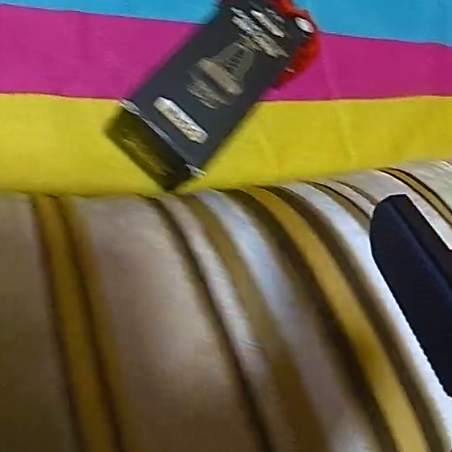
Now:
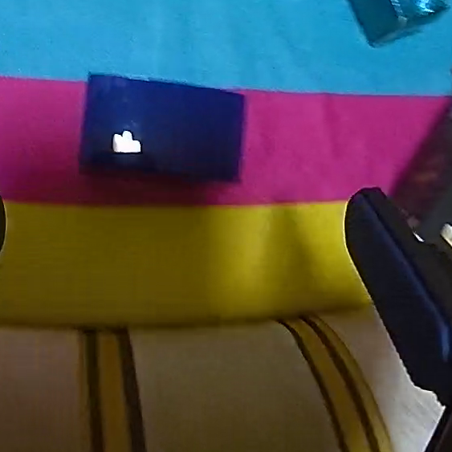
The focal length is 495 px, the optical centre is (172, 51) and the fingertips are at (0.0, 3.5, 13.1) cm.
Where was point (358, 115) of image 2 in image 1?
[111, 31]
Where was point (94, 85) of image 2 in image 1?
out of view
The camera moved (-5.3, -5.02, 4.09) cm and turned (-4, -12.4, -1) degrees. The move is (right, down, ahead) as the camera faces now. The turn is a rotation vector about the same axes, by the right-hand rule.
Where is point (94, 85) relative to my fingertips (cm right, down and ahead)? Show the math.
In image 1: out of view, so can't triangulate
Estimated depth ≈ 14.1 cm
Right of the camera = (x - centre x) · depth / focal length = (94 - 172) · 14.1 / 495 = -2.2 cm
Down from the camera = (y - centre y) · depth / focal length = (85 - 51) · 14.1 / 495 = 1.0 cm
Offset = (right, down, depth) - fingertips = (-2.2, 1.0, 14.1) - (0.0, 3.5, 13.1) = (-2.2, -2.5, 1.0) cm
Between the fingers? no
